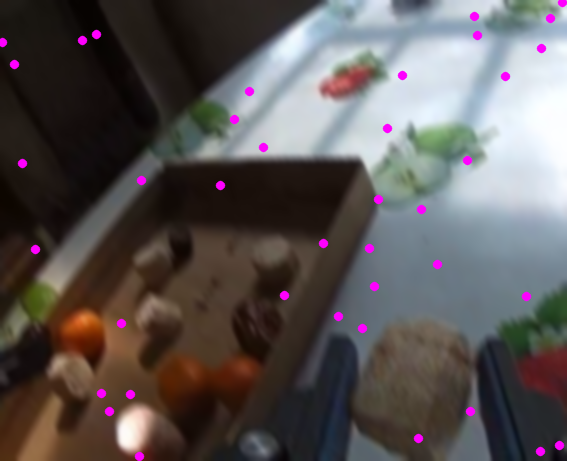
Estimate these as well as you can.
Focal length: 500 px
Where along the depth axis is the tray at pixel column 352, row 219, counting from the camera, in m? 0.291 meters
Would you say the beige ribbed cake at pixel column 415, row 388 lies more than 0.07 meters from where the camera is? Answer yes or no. Yes
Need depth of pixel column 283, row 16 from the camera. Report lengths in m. 1.670 meters
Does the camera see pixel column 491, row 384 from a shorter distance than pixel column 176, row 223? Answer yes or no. Yes
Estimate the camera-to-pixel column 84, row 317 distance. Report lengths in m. 0.336 meters
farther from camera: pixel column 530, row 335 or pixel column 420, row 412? Pixel column 530, row 335
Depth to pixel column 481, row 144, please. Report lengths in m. 0.325 meters
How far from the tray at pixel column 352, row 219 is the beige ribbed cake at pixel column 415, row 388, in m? 0.197 meters
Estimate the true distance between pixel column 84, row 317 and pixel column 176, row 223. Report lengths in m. 0.116 meters
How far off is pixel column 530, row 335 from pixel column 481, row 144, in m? 0.160 meters
